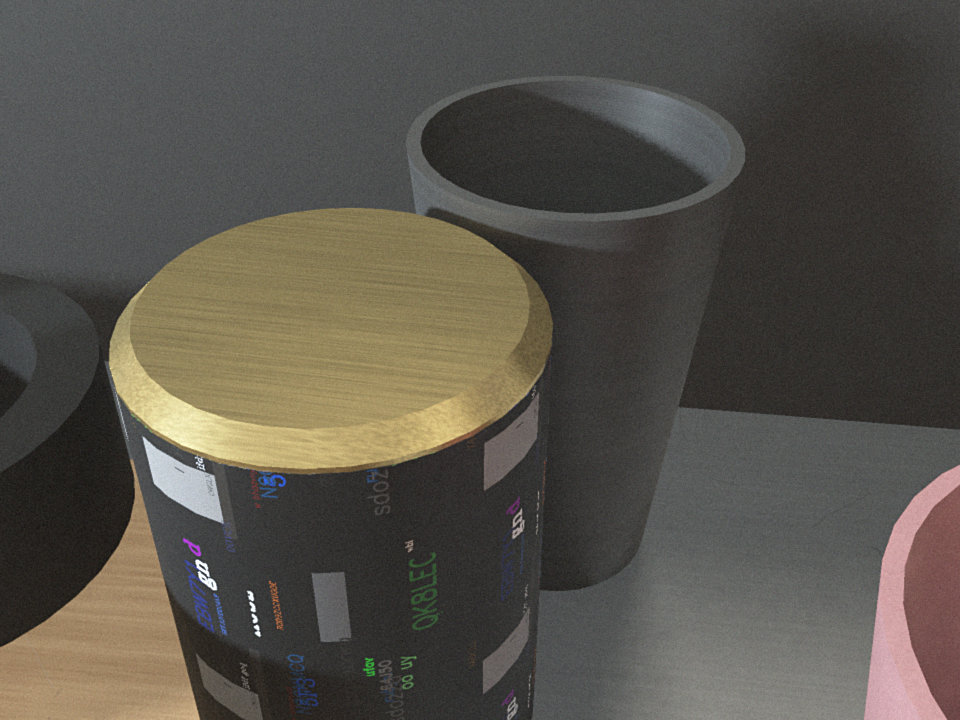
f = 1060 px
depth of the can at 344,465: 151 mm
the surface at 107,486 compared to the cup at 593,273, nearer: The cup at 593,273
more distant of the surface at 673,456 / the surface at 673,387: The surface at 673,456
